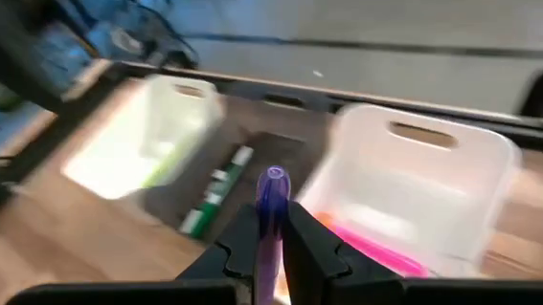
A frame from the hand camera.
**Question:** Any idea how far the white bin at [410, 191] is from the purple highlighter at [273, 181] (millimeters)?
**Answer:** Best guess: 271 mm.

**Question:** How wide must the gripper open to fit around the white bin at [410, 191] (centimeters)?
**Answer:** Roughly 14.5 cm.

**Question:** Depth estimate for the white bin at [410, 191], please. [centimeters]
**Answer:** Roughly 30.9 cm.

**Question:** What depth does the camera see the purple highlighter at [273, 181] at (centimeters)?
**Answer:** That's 9.1 cm.

